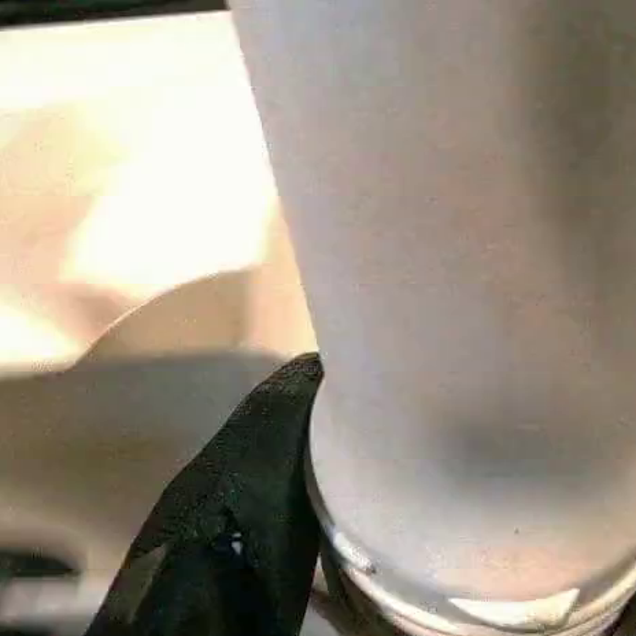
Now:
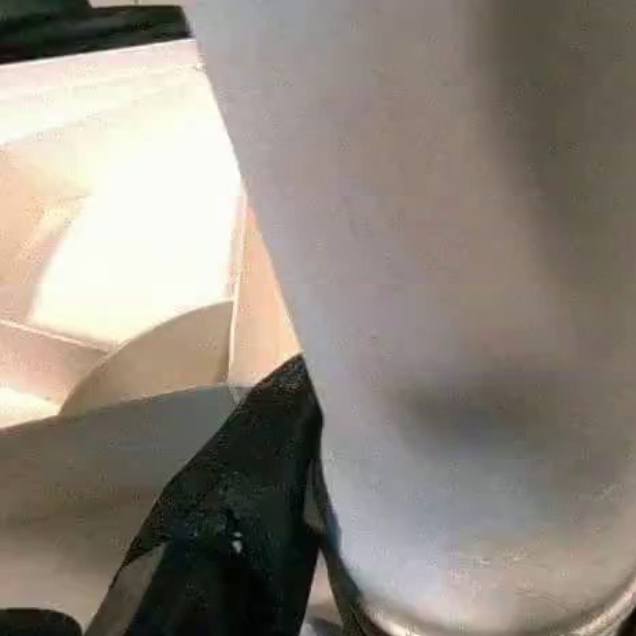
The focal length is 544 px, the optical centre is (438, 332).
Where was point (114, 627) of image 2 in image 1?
on the gripper
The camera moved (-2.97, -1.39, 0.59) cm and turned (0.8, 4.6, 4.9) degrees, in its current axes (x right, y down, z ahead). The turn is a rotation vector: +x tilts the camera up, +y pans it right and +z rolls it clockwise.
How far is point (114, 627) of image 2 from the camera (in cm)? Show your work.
In image 1: it moves with the camera, so can't triangulate
Depth by eye ≈ 5.7 cm
